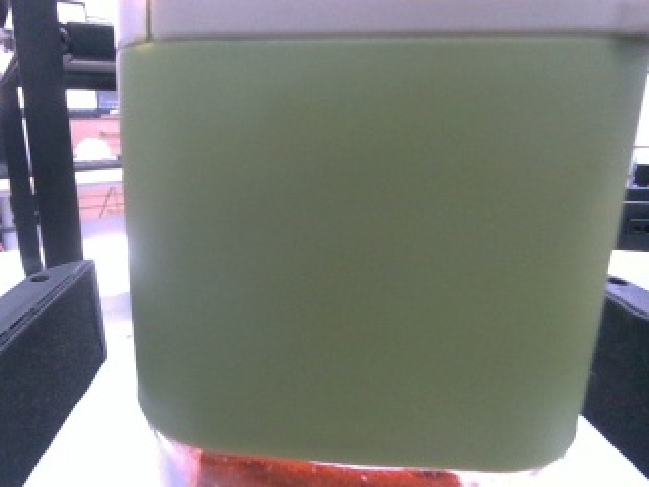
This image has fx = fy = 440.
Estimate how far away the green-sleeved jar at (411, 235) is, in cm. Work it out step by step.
True size ≈ 4.7 cm
Opposite edges: (128, 235), (615, 235)
Size in the image = 615 − 128 = 487 px
Depth = focal length × true size / size in the image = 440 × 4.7 / 487 = 4.2 cm
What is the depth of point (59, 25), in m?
0.160
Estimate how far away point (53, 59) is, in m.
0.159
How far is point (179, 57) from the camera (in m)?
0.041
